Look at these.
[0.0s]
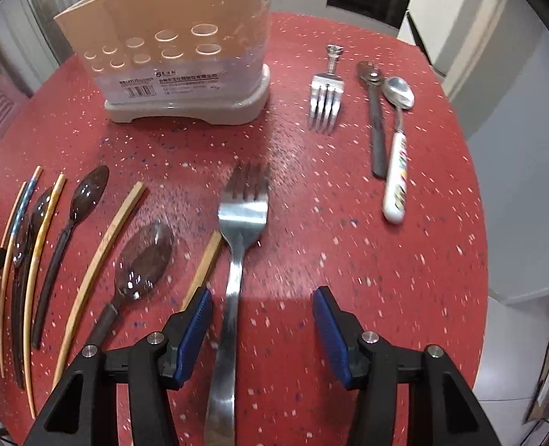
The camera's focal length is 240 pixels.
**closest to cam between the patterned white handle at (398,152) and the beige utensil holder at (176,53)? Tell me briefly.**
The beige utensil holder is nearer the lens.

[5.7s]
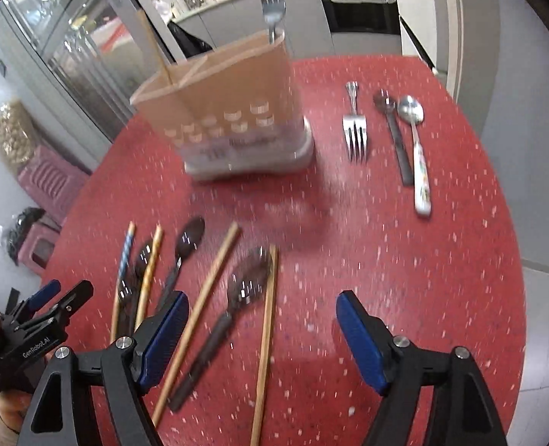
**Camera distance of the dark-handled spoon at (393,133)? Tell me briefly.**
About 0.227 metres from the camera.

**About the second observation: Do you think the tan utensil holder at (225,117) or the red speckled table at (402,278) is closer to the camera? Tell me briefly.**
The nearer one is the red speckled table.

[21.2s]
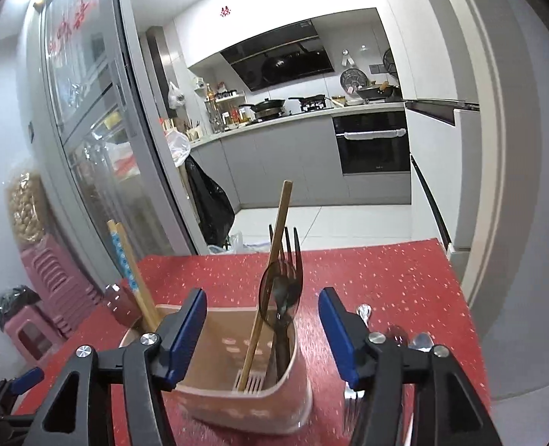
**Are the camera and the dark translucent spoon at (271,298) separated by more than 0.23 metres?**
nope

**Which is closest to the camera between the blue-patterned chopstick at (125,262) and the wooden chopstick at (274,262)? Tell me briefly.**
The wooden chopstick is nearer the lens.

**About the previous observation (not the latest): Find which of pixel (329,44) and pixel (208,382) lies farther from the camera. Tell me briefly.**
pixel (329,44)

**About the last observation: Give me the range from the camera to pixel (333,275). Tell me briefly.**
Depth: 0.389 metres.

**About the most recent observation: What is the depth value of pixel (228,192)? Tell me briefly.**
I'd estimate 2.241 metres.

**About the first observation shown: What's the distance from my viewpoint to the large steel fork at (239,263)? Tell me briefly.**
Roughly 0.127 metres.

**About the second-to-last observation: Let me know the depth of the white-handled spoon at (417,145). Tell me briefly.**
Approximately 0.203 metres.

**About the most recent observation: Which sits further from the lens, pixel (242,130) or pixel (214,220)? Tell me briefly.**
That would be pixel (242,130).

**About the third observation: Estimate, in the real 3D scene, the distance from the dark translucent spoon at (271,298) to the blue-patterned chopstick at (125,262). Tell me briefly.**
I get 0.156 metres.

